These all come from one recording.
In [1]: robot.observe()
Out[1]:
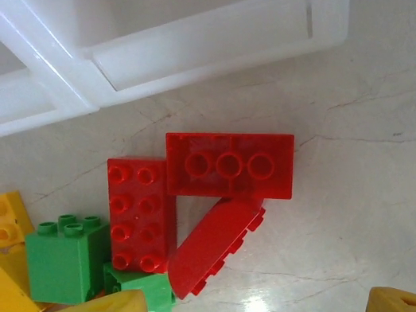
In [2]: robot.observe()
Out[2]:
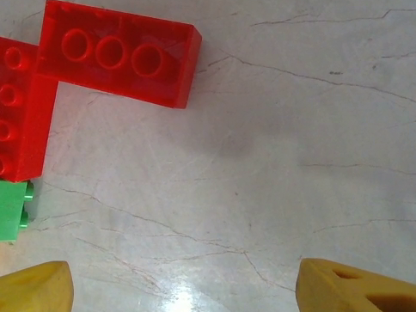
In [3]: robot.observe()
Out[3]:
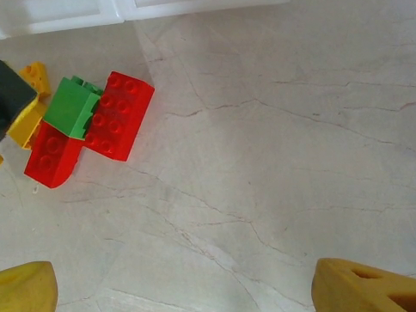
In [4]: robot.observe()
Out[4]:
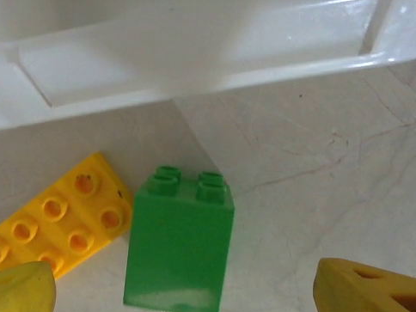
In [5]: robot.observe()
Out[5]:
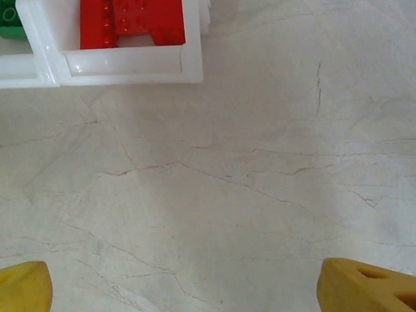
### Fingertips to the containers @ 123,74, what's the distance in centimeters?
About 19.4 cm.

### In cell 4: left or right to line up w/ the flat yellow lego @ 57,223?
Left.

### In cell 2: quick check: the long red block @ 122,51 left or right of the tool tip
Left.

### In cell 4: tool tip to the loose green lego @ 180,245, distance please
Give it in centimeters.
About 1.4 cm.

